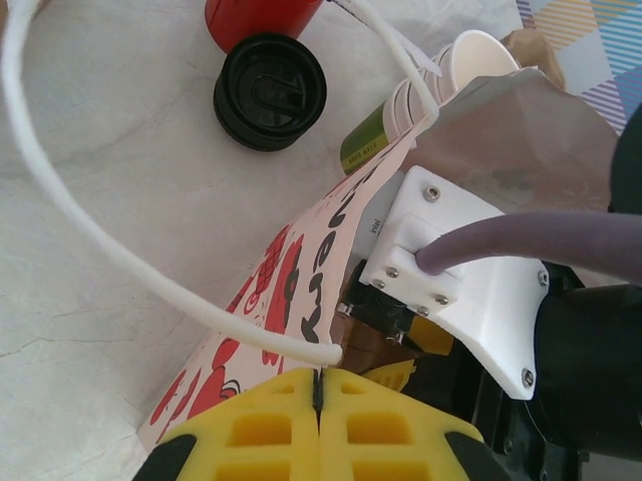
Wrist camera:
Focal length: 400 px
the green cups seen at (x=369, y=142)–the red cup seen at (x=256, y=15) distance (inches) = 6
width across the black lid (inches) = 4
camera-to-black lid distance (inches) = 14
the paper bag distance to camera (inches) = 5
